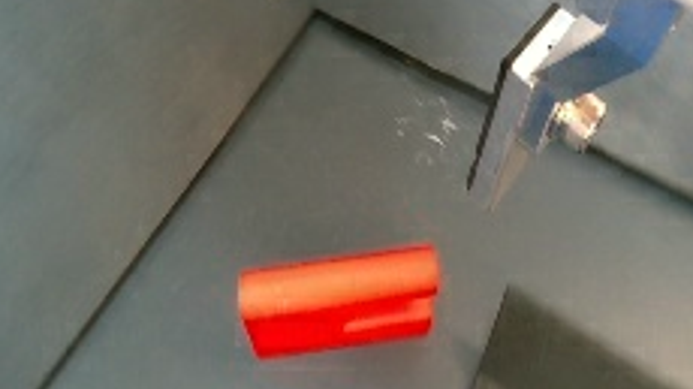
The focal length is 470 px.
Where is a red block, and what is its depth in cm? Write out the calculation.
Location: (387, 294)
Opposite edges: (243, 316), (437, 288)
Span in the image = √((437 - 243)² + (316 - 288)²) = 196 px
True span ≈ 9.8 cm
Distance from the camera = focal length × true span / span in the image = 470 × 9.8 / 196 = 23.5 cm
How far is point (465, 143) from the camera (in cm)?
34.1
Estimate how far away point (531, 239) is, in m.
0.303
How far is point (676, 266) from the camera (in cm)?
29.1
